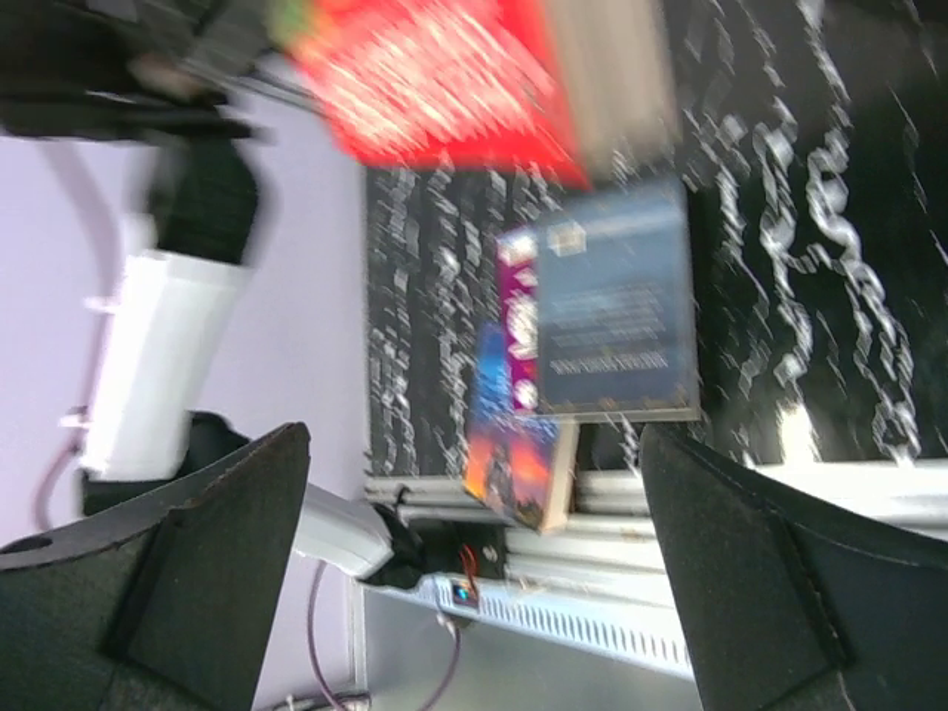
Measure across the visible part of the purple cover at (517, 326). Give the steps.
Physical size ≈ 19.6 cm
Opposite edges: (516, 230), (519, 414)
Size in the image = √((519 − 516)² + (414 − 230)²) = 184 px
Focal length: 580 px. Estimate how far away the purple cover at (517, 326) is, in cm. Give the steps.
Distance from the camera = focal length × physical size ÷ size in the image = 580 × 19.6 ÷ 184 = 61.8 cm
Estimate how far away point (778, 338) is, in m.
0.46
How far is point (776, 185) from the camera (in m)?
0.47
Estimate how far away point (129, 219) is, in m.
0.84
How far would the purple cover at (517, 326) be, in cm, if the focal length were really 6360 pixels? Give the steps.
Distance from the camera = focal length × physical size ÷ size in the image = 6360 × 19.6 ÷ 184 = 677.5 cm
